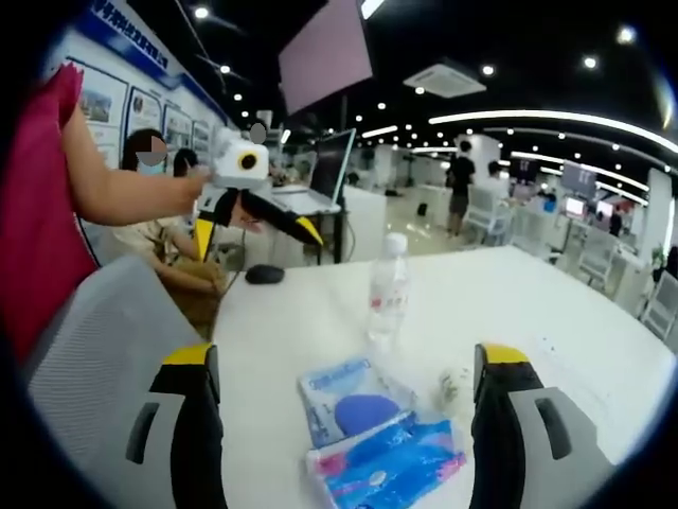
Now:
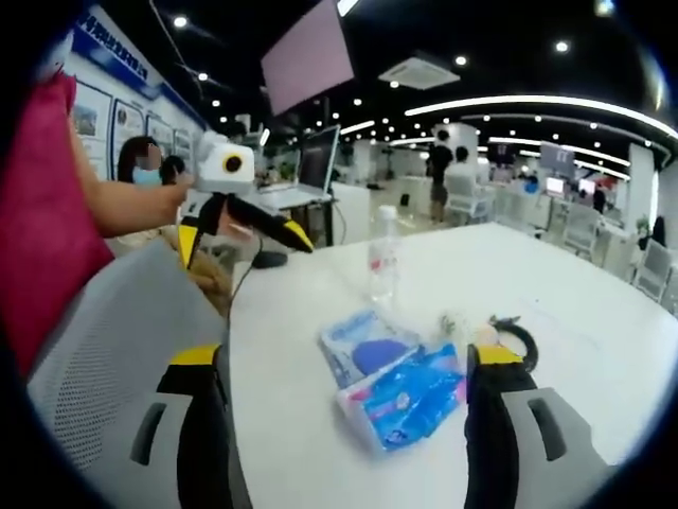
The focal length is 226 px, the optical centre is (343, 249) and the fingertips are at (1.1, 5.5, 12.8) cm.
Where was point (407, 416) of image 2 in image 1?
[380, 490]
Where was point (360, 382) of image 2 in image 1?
[338, 444]
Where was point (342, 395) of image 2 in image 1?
[313, 455]
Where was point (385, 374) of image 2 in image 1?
[367, 439]
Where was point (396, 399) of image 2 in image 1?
[369, 477]
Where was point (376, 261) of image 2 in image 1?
[377, 299]
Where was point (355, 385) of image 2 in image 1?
[331, 447]
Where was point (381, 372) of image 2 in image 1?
[364, 436]
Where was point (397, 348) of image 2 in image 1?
[387, 408]
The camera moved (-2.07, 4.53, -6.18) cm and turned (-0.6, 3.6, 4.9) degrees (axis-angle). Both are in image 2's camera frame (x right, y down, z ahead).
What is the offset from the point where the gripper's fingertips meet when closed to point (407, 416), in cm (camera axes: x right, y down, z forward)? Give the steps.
Match in image 1: (380, 490)
Lens distortion: too large to triangulate
Depth ~ 16.7 cm
Right of the camera ~ 6.1 cm
Down from the camera ~ 16.1 cm
From the fingertips = (right, down, depth) - fingertips = (6.1, 16.1, 16.7) - (1.1, 5.5, 12.8) = (5.0, 10.6, 3.9) cm
Between the fingers? no
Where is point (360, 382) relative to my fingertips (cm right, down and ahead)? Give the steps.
Match in image 1: (338, 444)
Lens distortion: too large to triangulate
Depth ~ 23.1 cm
Right of the camera ~ 2.0 cm
Down from the camera ~ 15.5 cm
From the fingertips = (right, down, depth) - fingertips = (2.0, 15.5, 23.1) - (1.1, 5.5, 12.8) = (0.9, 10.0, 10.3) cm
Between the fingers? no
